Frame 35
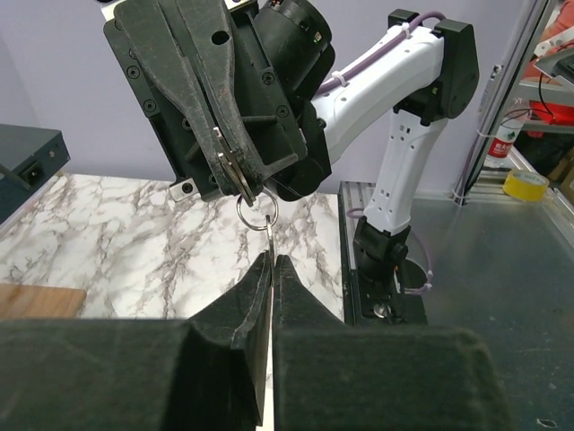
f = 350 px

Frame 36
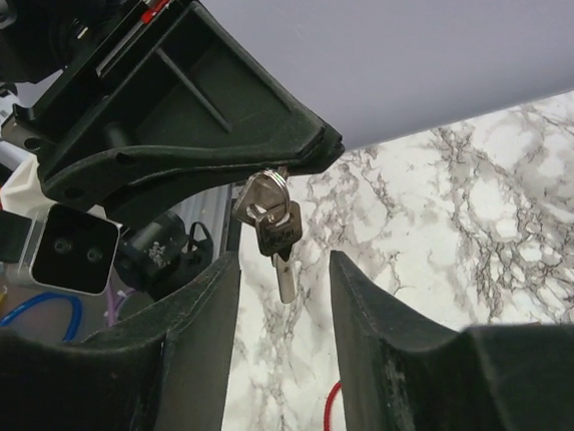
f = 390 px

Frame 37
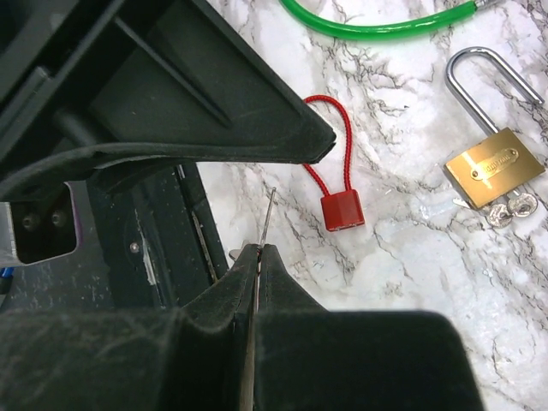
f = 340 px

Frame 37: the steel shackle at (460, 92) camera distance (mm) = 291
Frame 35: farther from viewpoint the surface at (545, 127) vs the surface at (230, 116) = surface at (545, 127)
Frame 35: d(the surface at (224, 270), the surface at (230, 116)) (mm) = 593
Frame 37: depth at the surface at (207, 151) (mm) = 117
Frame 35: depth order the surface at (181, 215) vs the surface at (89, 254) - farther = surface at (181, 215)
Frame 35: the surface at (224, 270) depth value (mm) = 685
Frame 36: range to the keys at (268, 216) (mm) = 128
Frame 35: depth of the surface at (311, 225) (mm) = 801
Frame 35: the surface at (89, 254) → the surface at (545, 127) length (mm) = 1463
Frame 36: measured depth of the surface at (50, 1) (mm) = 197
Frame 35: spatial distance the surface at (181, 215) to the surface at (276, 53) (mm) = 618
